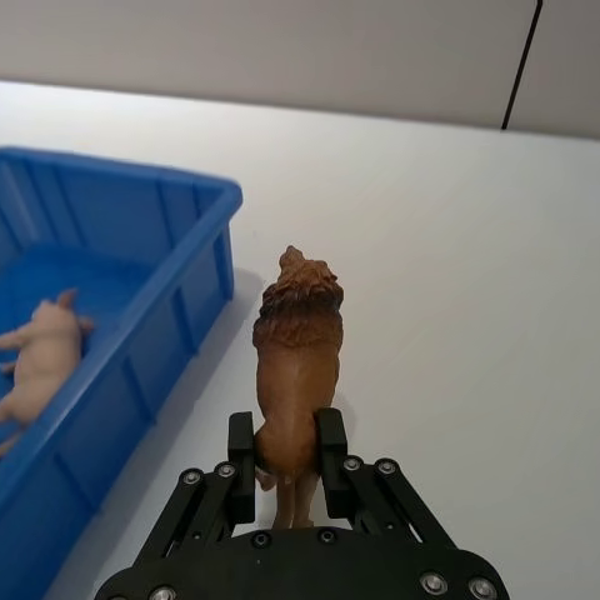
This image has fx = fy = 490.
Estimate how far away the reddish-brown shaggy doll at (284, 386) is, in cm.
16.7
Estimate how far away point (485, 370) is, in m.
0.263
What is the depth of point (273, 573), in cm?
10.2
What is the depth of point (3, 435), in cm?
24.4
